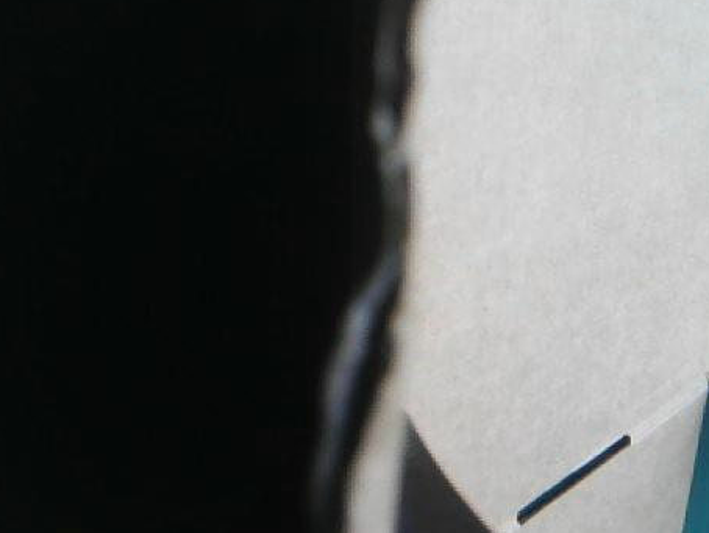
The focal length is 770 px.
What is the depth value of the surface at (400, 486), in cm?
Roughly 9.2cm.
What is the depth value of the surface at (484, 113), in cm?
Roughly 16.4cm.
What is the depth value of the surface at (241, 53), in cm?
Roughly 11.7cm.
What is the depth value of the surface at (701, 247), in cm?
Roughly 26.3cm.
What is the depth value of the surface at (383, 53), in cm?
Roughly 13.8cm.
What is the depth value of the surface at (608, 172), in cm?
Roughly 20.7cm.
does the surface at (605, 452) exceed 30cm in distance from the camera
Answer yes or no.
No.
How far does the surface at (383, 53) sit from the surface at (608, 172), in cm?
Roughly 9.4cm.
